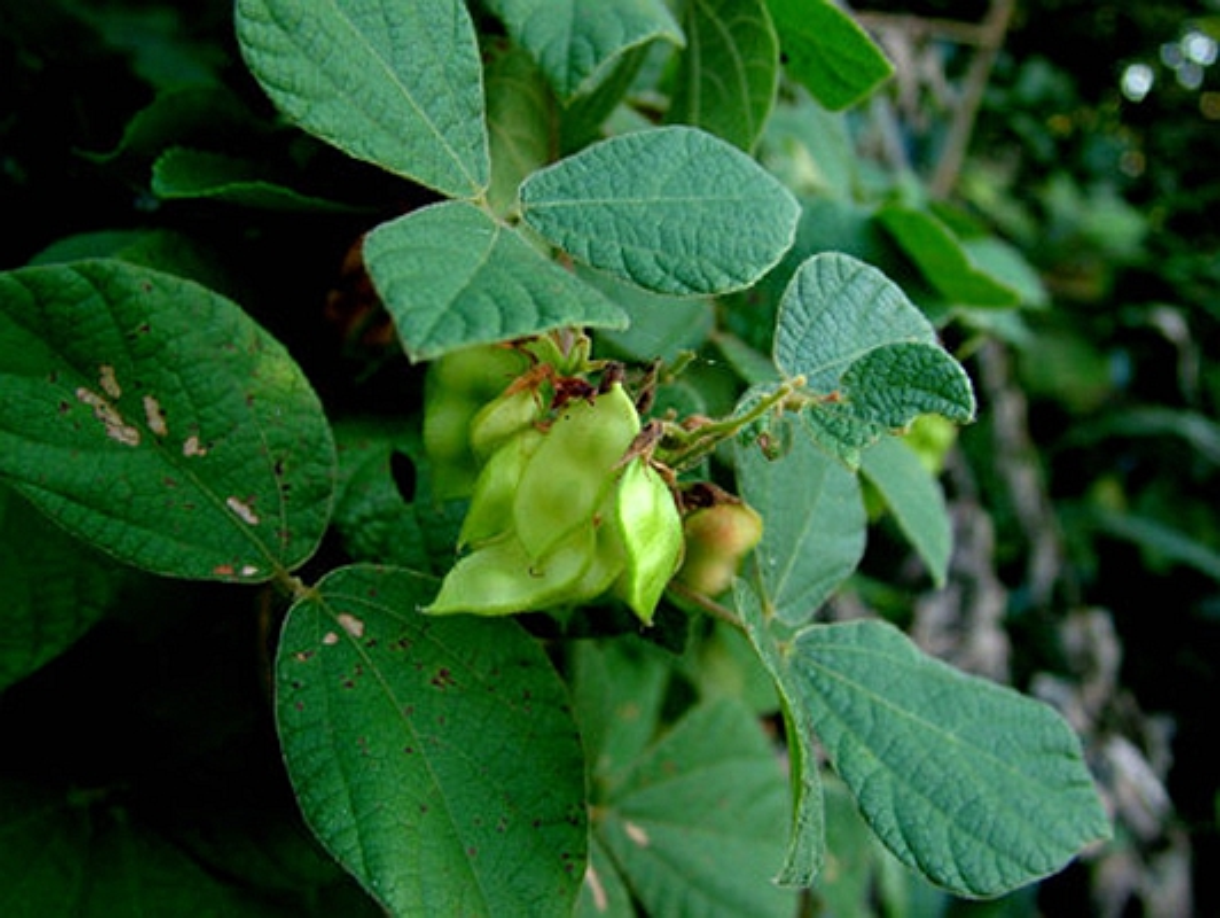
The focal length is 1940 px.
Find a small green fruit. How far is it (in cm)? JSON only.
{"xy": [645, 538], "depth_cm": 16.6}
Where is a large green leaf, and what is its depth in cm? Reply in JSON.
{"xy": [943, 756], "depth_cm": 19.3}
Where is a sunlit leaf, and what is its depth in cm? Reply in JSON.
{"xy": [663, 212], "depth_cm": 16.9}
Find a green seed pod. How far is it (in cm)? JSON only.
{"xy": [574, 469], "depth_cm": 17.0}
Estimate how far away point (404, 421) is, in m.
0.213
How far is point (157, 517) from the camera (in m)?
0.178
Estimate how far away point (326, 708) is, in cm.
17.6
